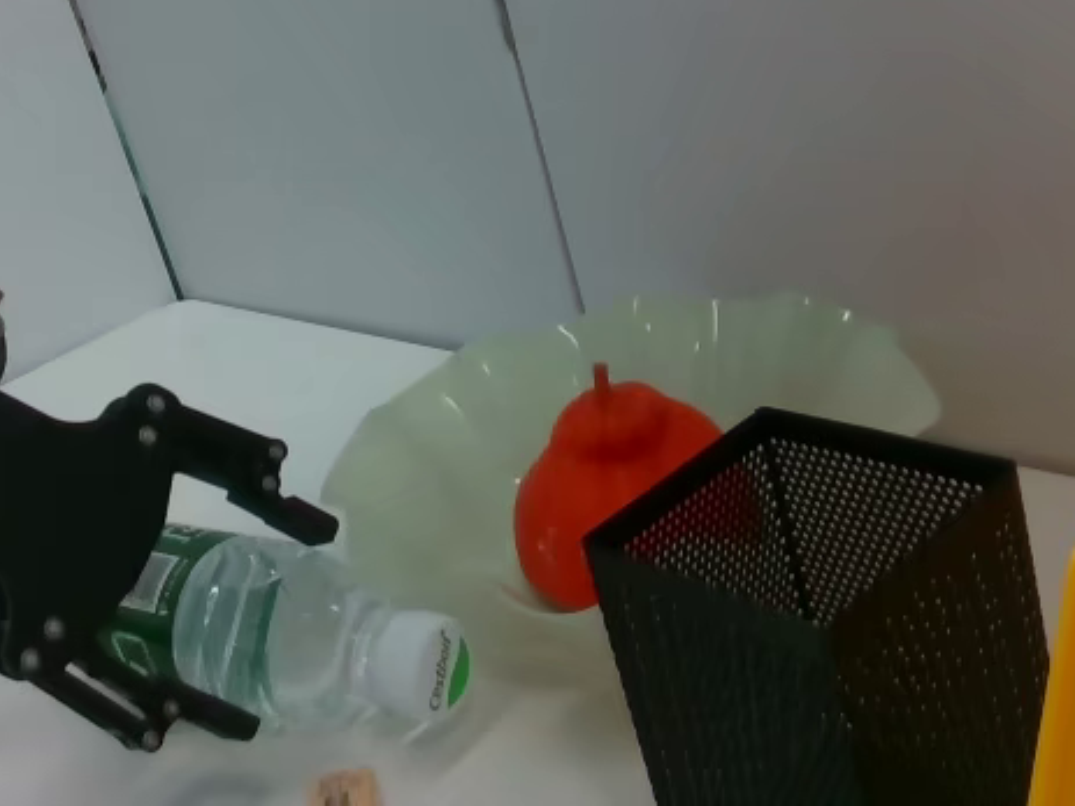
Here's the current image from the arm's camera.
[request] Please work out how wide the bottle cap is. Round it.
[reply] roughly 3 centimeters
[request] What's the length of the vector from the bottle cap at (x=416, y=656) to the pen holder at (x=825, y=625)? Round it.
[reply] ~18 centimeters
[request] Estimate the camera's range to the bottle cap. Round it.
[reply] The depth is 44 centimeters.
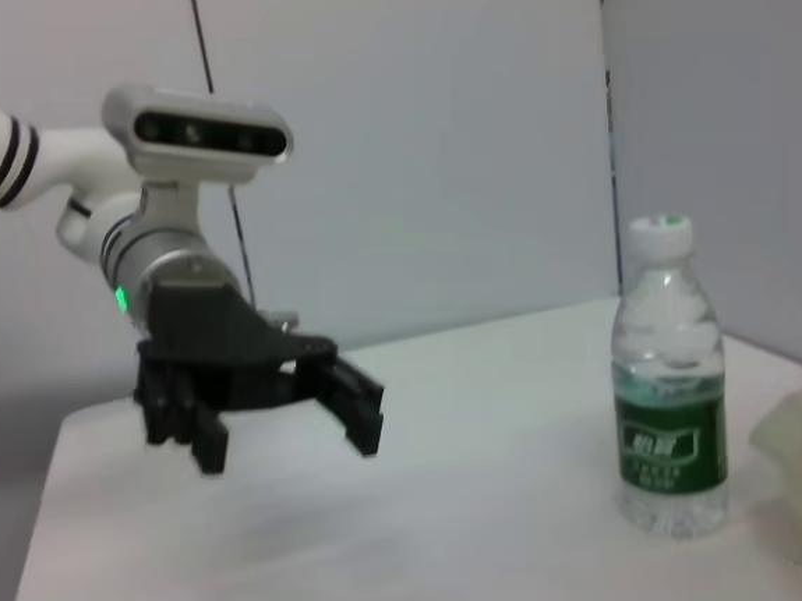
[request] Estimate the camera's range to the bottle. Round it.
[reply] The depth is 45 centimeters.
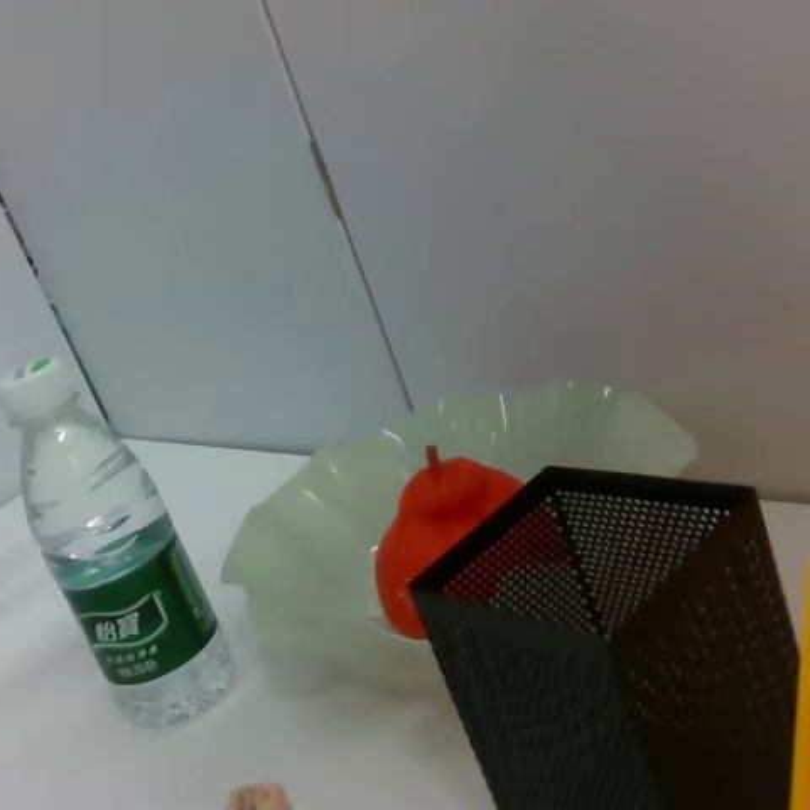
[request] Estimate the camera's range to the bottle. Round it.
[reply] The depth is 45 centimeters.
